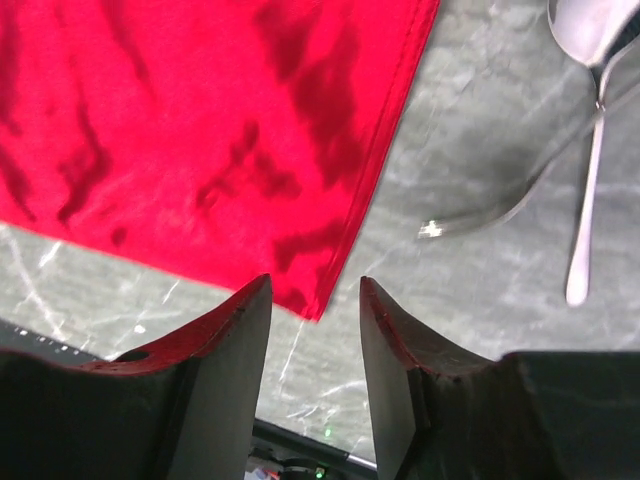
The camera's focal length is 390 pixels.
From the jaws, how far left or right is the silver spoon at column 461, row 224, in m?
right: 0.067m
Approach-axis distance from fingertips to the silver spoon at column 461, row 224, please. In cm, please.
4.1cm
